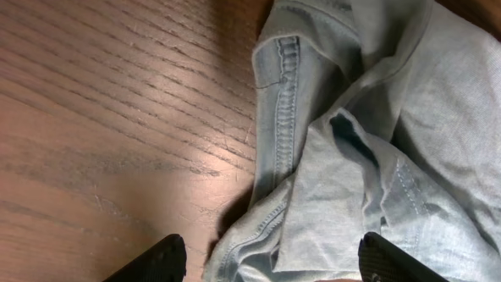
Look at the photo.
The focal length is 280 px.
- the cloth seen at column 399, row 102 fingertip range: 8.8 centimetres.
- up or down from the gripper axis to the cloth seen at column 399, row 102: Up.
